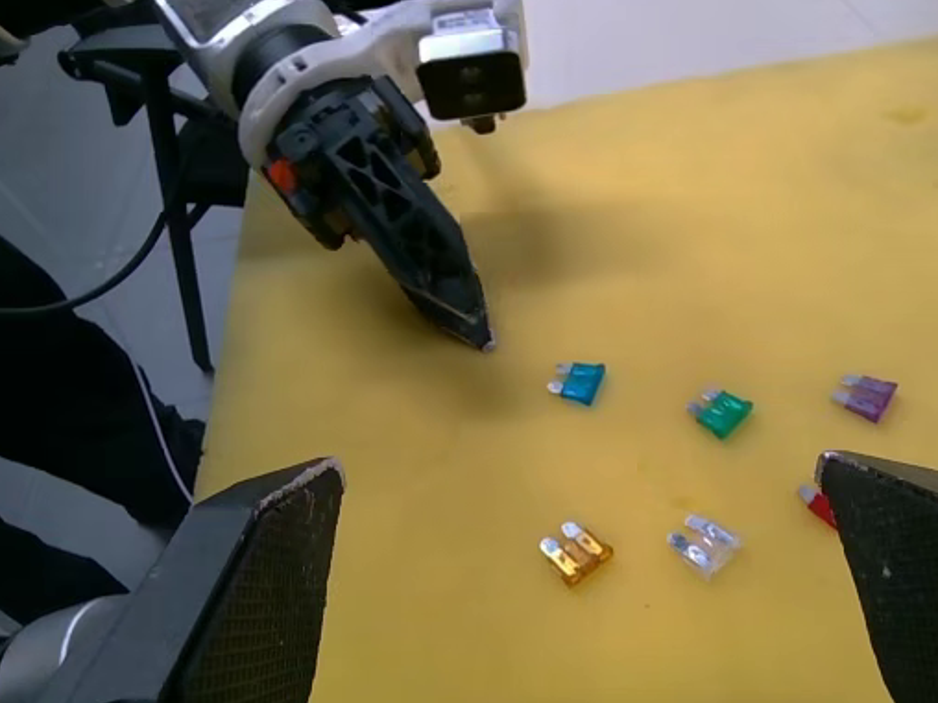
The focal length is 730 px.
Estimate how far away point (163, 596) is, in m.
0.064
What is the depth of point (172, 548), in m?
0.069
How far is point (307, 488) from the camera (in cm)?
9.0
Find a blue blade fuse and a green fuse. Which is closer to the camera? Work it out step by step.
Blue blade fuse: at (709, 547), depth: about 23.4 cm
Green fuse: at (722, 410), depth: about 26.3 cm
Compare the depths: 23.4 < 26.3
Closer: blue blade fuse
